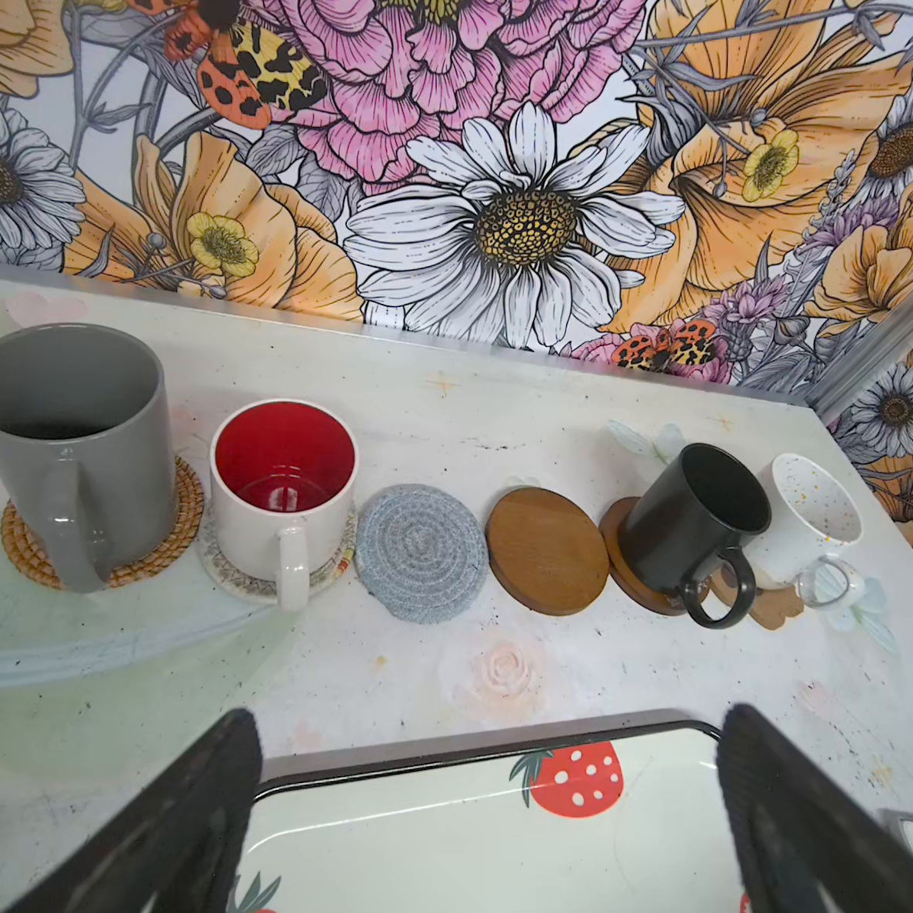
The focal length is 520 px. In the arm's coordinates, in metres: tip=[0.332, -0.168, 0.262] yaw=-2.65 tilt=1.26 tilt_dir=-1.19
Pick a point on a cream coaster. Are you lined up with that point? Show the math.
Cream coaster: at (233, 578)
Going straight down, the gripper lands at: (324, 905)
Error right in the picture ≈ -0.092 m
Error up in the picture ≈ 0.151 m
Picture right, in the arm's axes = (cos(yaw), sin(yaw)) = (cos(-2.65), sin(-2.65)) = (-0.882, -0.472)
Picture up, in the arm's axes = (-sin(yaw), cos(yaw)) = (0.472, -0.882)
Move = error right × picture right + error up × picture up = -0.092 × (-0.882, -0.472) + 0.151 × (0.472, -0.882) = (0.152, -0.090) m
New position = tip + move = (0.332, -0.168) + (0.152, -0.090) = (0.484, -0.258) m
Distance to move = √(0.152² + (-0.090)²) = 0.177 m
Lined up (within 0.02 m)? 0.177 ≥ 0.02, so no
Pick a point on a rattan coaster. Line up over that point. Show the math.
Rattan coaster: at (184, 529)
Going straight down, the gripper lands at: (324, 905)
Error right in the picture ≈ -0.131 m
Error up in the picture ≈ 0.179 m
Picture right, in the arm's axes = (cos(yaw), sin(yaw)) = (cos(-2.65), sin(-2.65)) = (-0.882, -0.472)
Picture up, in the arm's axes = (-sin(yaw), cos(yaw)) = (0.472, -0.882)
Move = error right × picture right + error up × picture up = -0.131 × (-0.882, -0.472) + 0.179 × (0.472, -0.882) = (0.200, -0.096) m
New position = tip + move = (0.332, -0.168) + (0.200, -0.096) = (0.532, -0.264) m
Distance to move = √(0.200² + (-0.096)²) = 0.222 m
Lined up before moving (within 0.02 m)? 0.222 ≥ 0.02, so no
